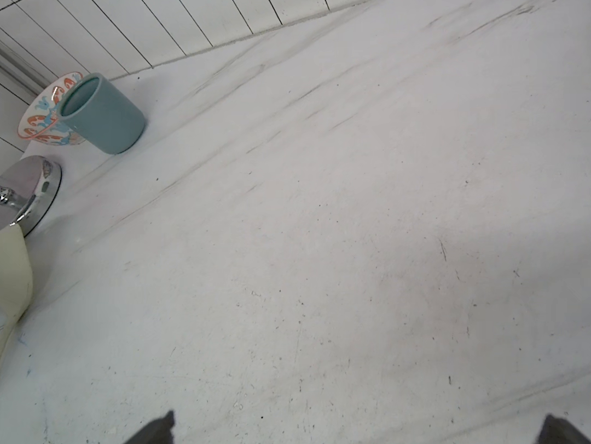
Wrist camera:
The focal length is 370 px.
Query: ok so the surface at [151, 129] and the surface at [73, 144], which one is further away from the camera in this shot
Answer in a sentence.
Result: Checking the surface at [151, 129] against the surface at [73, 144], the farther from the camera turns out to be the surface at [73, 144].
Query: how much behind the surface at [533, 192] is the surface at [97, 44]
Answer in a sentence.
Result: Behind the surface at [533, 192], at a greater camera distance, sits the surface at [97, 44], by 43.5 cm.
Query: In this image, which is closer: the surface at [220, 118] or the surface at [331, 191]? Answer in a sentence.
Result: When the surface at [220, 118] and the surface at [331, 191] are compared by distance to the camera, the closer is the surface at [331, 191].
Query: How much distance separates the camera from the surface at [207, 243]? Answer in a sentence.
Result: In this image, the depth of the surface at [207, 243] is roughly 39.4 cm.
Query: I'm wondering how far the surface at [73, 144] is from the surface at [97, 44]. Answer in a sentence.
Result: The vector from the surface at [97, 44] to the surface at [73, 144] has a length of 17.3 cm.
